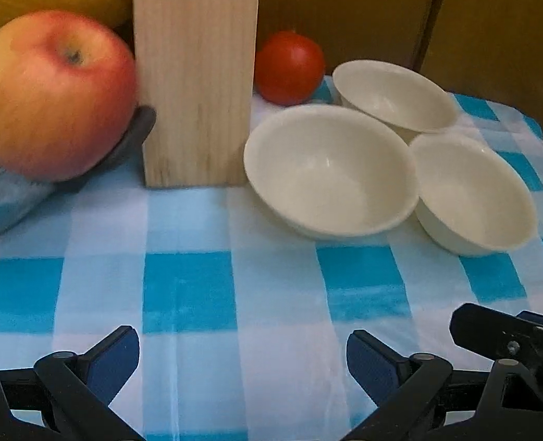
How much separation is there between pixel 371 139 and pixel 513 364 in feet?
0.698

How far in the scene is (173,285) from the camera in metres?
0.230

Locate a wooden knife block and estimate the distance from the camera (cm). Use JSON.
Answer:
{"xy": [199, 49], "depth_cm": 21.4}

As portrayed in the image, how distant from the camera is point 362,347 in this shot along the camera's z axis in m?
0.135

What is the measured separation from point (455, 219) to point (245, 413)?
0.716 feet

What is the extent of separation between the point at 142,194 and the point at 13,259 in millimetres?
105

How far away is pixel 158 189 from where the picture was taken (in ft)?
0.900

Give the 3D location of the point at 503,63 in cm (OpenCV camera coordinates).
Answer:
(28.9, -19.8, 39.5)

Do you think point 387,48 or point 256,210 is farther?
point 387,48

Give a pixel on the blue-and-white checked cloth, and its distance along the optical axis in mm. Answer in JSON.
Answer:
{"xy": [193, 288], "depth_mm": 231}

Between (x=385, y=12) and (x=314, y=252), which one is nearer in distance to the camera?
(x=314, y=252)

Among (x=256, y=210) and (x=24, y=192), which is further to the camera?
(x=256, y=210)

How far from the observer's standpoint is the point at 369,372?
0.419ft

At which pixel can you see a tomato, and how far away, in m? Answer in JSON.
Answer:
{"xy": [288, 67], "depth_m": 0.321}

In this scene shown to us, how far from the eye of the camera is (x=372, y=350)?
12.7 centimetres

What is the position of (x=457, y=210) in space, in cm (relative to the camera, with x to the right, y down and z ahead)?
(15.2, -1.0, 29.5)

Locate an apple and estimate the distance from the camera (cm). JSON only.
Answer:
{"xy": [53, 93], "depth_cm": 12.8}

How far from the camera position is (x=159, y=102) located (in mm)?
230

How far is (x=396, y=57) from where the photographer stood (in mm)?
397

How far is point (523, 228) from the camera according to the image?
248 mm

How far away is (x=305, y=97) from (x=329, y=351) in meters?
0.228
